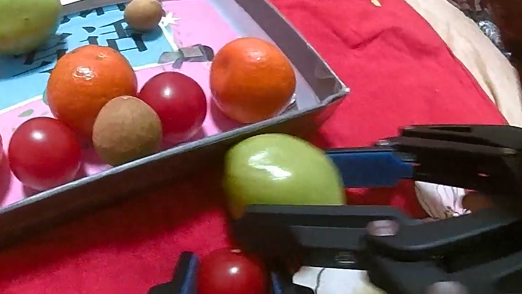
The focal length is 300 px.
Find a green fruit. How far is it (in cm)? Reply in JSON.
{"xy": [266, 167], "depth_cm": 10.3}
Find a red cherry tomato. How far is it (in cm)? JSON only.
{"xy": [44, 148], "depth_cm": 9.0}
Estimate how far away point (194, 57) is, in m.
0.163
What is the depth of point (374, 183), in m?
0.124
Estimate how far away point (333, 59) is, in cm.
20.7
